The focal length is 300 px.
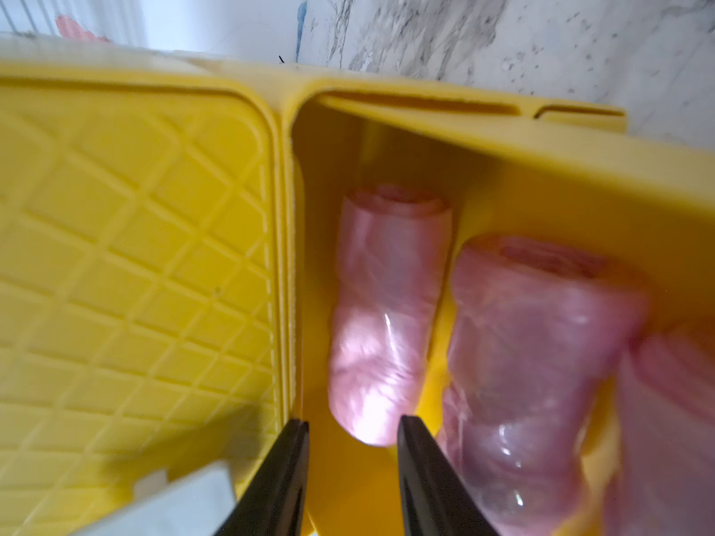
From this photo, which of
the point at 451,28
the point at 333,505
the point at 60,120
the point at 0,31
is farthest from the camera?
the point at 0,31

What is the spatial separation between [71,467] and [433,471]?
0.078 meters

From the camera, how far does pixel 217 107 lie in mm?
46

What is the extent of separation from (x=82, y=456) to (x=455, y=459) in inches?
3.65

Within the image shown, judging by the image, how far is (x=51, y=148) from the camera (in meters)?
0.039

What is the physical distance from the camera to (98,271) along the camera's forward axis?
4.8 cm

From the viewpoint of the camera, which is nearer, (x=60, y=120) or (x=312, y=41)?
(x=60, y=120)

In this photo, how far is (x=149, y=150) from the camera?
0.044 metres

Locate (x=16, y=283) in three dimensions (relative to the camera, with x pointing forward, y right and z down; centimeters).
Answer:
(4.4, -5.2, 0.2)

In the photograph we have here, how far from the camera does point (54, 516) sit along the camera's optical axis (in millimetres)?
62

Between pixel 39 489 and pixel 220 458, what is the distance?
0.036 meters

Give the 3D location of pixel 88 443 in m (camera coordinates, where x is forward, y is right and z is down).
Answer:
(0.059, -0.055, 0.034)

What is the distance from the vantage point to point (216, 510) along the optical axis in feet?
0.247

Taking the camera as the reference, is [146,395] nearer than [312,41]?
Yes

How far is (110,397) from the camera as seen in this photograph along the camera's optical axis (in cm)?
5.7

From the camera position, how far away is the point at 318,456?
0.162 metres

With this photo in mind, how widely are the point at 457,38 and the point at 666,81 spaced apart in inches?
4.24

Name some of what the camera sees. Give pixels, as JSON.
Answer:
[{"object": "pink roll", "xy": [388, 316]}]
